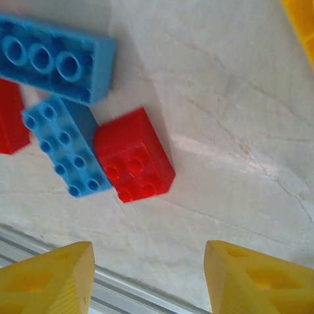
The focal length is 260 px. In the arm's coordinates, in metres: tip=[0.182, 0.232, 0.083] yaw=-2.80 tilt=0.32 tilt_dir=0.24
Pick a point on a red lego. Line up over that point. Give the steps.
Red lego: at (135, 155)
Going straight down, the gripper lands at: (185, 167)
Gap right in the image ≈ -0.024 m
Gap up in the image ≈ 0.014 m
Image right, in the arm's axes = (cos(yaw), sin(yaw)) = (cos(-2.80), sin(-2.80)) = (-0.942, -0.335)
Image up, in the arm's axes = (-sin(yaw), cos(yaw)) = (0.335, -0.942)
Move = gap right × image right + gap up × image up = -0.024 × (-0.942, -0.335) + 0.014 × (0.335, -0.942) = (0.027, -0.005) m
Target = tip + move = (0.182, 0.232) + (0.027, -0.005) = (0.209, 0.227) m
Length of the move = √(0.027² + (-0.005)²) = 0.027 m
Already lined up (within 0.02 m)? 0.027 ≥ 0.02, so no
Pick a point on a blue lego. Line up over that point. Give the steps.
Blue lego: at (65, 146)
Going straight down, the gripper lands at: (185, 167)
Gap right in the image ≈ -0.065 m
Gap up in the image ≈ 0.016 m
Image right, in the arm's axes = (cos(yaw), sin(yaw)) = (cos(-2.80), sin(-2.80)) = (-0.942, -0.335)
Image up, in the arm's axes = (-sin(yaw), cos(yaw)) = (0.335, -0.942)
Move = gap right × image right + gap up × image up = -0.065 × (-0.942, -0.335) + 0.016 × (0.335, -0.942) = (0.067, 0.007) m
Target = tip + move = (0.182, 0.232) + (0.067, 0.007) = (0.249, 0.239) m
Length of the move = √(0.067² + 0.007²) = 0.067 m
Already lined up (within 0.02 m)? 0.067 ≥ 0.02, so no
